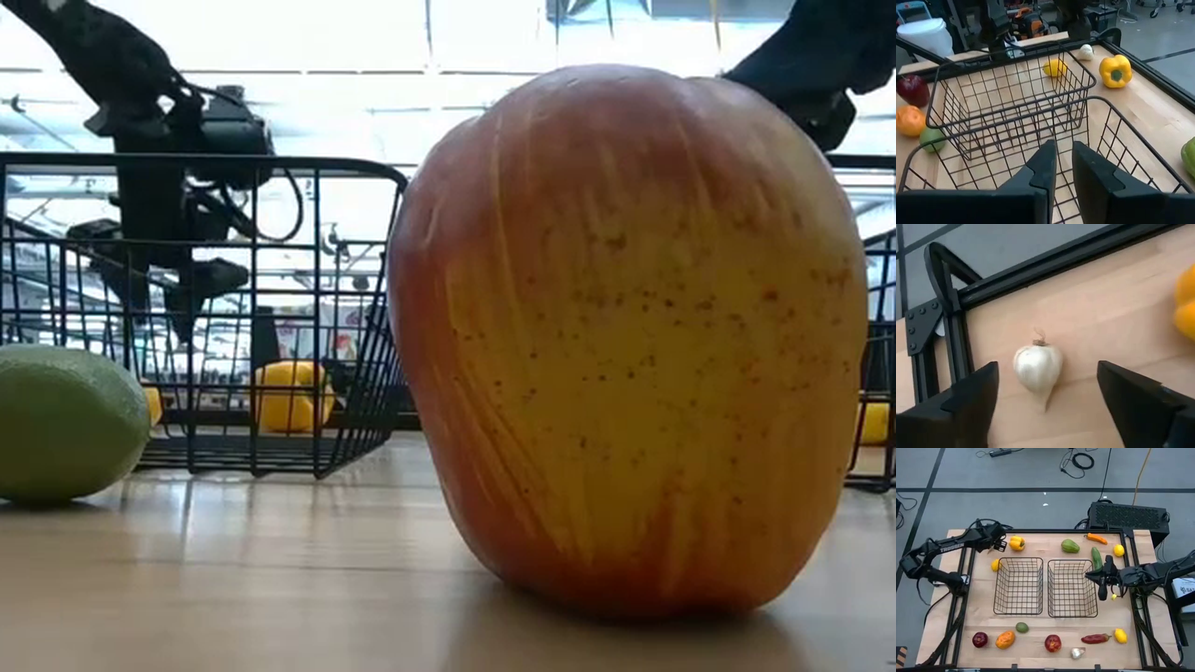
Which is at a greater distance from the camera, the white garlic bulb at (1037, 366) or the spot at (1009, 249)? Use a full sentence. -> From the camera's viewpoint, the farther of the white garlic bulb at (1037, 366) and the spot at (1009, 249) is the spot at (1009, 249).
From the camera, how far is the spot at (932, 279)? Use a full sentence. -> From where the picture was taken, the spot at (932, 279) is about 8.4 inches away.
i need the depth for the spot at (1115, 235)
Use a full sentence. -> In this image, the depth of the spot at (1115, 235) is roughly 7.8 inches.
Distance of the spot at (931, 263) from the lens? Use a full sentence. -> The distance from the camera to the spot at (931, 263) comes out to 8.5 inches.
